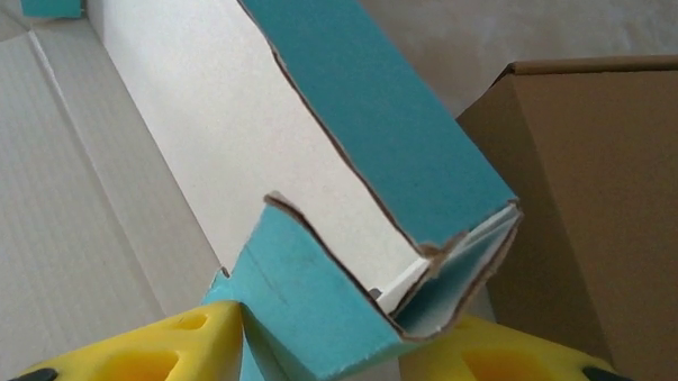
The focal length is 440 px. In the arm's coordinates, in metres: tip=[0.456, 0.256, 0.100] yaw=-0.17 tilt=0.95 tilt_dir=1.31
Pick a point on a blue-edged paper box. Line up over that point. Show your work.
Blue-edged paper box: pixel (354, 217)
Where the gripper would land: (321, 324)
Gap right in the image ≈ 0.000 m
Gap up in the image ≈ 0.010 m
Image right, in the arm's axes = (cos(yaw), sin(yaw)) = (cos(-0.17), sin(-0.17)) = (0.986, -0.169)
Image up, in the arm's axes = (-sin(yaw), cos(yaw)) = (0.169, 0.986)
Move = gap right * image right + gap up * image up = 0.000 * (0.986, -0.169) + 0.010 * (0.169, 0.986) = (0.002, 0.010) m
New position = tip + move = (0.456, 0.256) + (0.002, 0.010) = (0.458, 0.266) m
Distance to move = sqrt(0.002^2 + 0.010^2) = 0.010 m
Lined up to begin with (within 0.02 m)? 0.010 < 0.02, so yes
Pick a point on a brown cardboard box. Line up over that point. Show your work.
Brown cardboard box: pixel (579, 133)
Where the gripper would land: (321, 324)
Gap right in the image ≈ 0.104 m
Gap up in the image ≈ 0.074 m
Image right, in the arm's axes = (cos(yaw), sin(yaw)) = (cos(-0.17), sin(-0.17)) = (0.986, -0.169)
Image up, in the arm's axes = (-sin(yaw), cos(yaw)) = (0.169, 0.986)
Move = gap right * image right + gap up * image up = 0.104 * (0.986, -0.169) + 0.074 * (0.169, 0.986) = (0.115, 0.055) m
New position = tip + move = (0.456, 0.256) + (0.115, 0.055) = (0.571, 0.311) m
Distance to move = sqrt(0.115^2 + 0.055^2) = 0.127 m
Lined up to begin with (within 0.02 m)? 0.127 >= 0.02, so no
